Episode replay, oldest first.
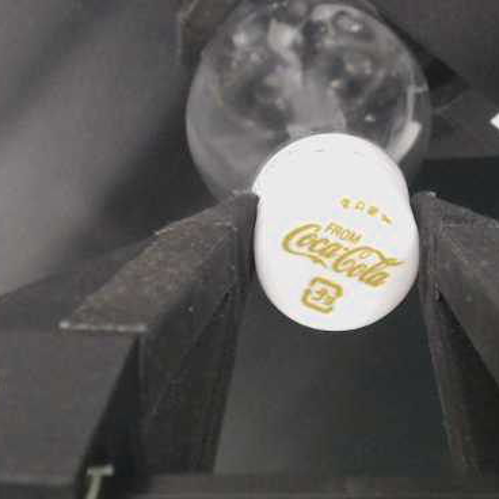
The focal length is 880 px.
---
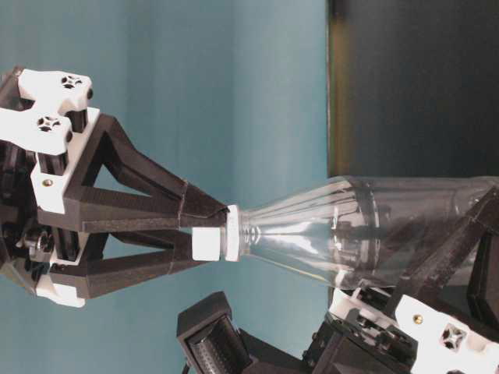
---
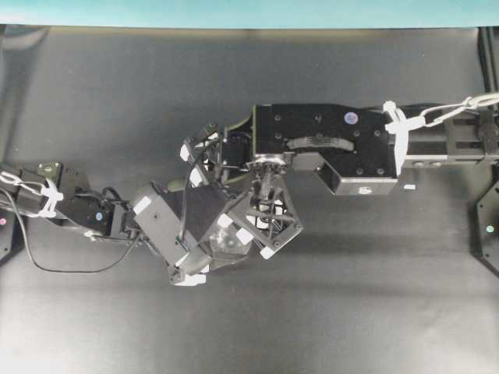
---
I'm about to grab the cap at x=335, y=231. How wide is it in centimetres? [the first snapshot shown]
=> 2.8 cm
